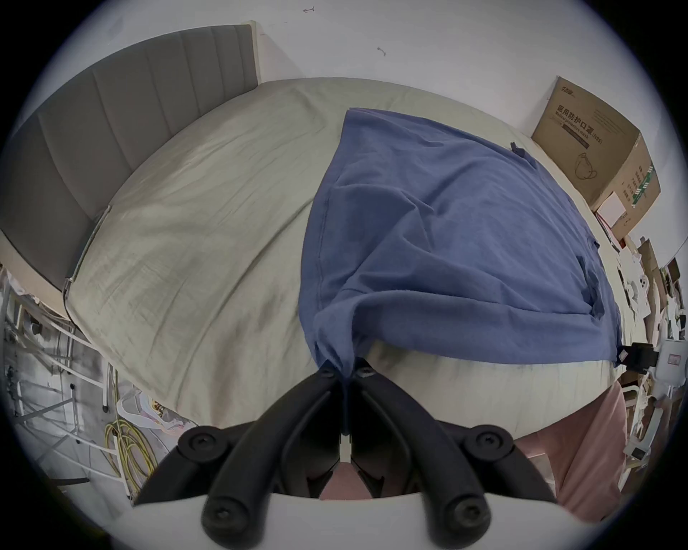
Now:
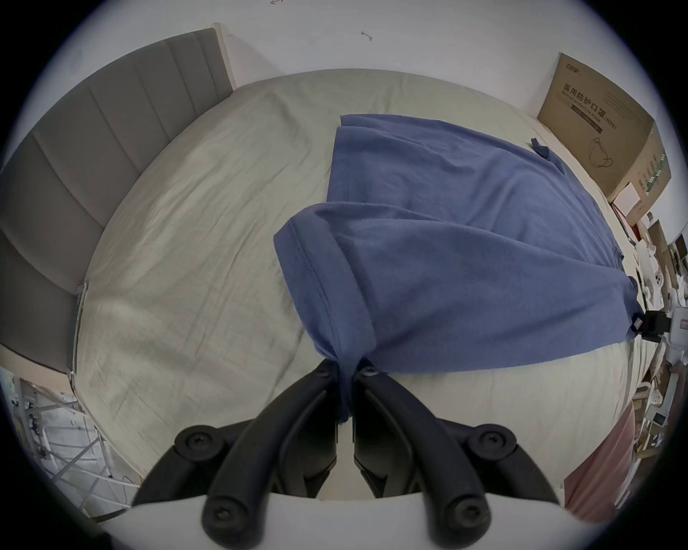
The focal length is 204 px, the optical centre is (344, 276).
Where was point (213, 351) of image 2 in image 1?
[235, 220]
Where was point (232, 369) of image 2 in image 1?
[248, 229]
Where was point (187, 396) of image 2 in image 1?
[199, 254]
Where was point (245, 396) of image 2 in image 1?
[253, 245]
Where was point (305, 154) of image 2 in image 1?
[320, 128]
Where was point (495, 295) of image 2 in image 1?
[450, 208]
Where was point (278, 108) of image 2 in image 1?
[300, 100]
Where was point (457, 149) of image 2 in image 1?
[435, 136]
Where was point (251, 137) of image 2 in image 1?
[278, 115]
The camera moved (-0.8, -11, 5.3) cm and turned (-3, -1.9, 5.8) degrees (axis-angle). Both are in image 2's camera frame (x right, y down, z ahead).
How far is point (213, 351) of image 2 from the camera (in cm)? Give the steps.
In image 1: (235, 220)
Lens distortion: too large to triangulate
Depth ≈ 12.7 cm
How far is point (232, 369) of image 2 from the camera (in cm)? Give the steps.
In image 1: (248, 229)
Lens distortion: too large to triangulate
Depth ≈ 12.1 cm
